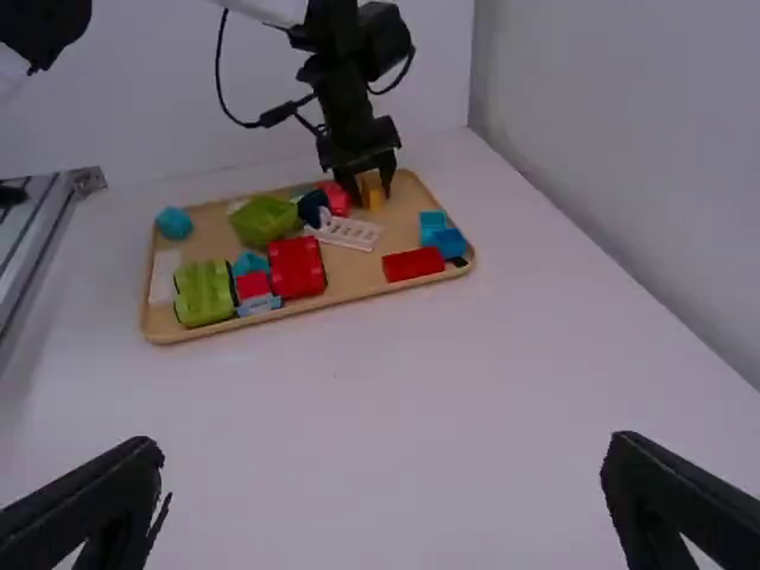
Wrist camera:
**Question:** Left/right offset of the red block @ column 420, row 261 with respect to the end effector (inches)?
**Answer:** That's 1.6 in right.

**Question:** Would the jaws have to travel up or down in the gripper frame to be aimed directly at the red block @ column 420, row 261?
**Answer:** You'd move down.

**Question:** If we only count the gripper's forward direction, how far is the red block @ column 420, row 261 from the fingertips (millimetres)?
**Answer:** Around 414 mm forward.

